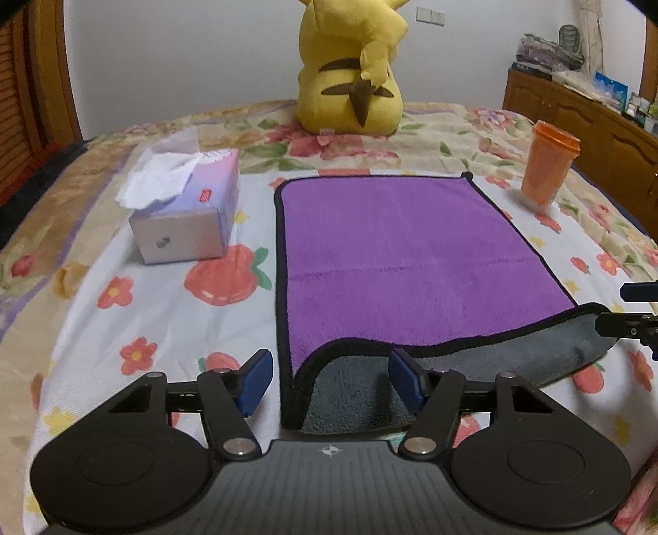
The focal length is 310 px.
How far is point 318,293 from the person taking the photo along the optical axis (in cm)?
24.9

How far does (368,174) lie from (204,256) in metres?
0.256

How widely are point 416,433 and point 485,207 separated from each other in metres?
0.391

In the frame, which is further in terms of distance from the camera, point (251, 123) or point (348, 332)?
point (251, 123)

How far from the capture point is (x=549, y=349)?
197 mm

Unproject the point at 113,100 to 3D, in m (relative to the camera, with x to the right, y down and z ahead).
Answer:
(-1.188, -1.000, 1.114)

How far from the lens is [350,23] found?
422 mm

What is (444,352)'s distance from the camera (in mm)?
198

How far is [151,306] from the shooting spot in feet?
0.764

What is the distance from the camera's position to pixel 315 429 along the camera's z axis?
5.94 inches

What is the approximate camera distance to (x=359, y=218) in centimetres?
33.1

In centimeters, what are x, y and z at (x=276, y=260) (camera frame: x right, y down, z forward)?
(-5.1, -2.2, 28.0)

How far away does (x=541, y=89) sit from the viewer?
1.150 meters

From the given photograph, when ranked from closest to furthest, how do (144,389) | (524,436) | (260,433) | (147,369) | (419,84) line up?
1. (524,436)
2. (144,389)
3. (260,433)
4. (147,369)
5. (419,84)

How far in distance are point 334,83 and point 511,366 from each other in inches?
23.06

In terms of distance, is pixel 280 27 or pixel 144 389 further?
pixel 280 27

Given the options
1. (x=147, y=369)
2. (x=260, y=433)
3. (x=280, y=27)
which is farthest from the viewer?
(x=280, y=27)

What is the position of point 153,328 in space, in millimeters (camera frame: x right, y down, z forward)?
(-145, 36, 217)

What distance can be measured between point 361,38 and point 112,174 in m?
0.546

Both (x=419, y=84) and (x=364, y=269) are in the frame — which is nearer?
(x=364, y=269)

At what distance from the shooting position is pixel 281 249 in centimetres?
28.8

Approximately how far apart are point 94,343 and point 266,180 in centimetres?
30.0

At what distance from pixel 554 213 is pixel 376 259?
366mm
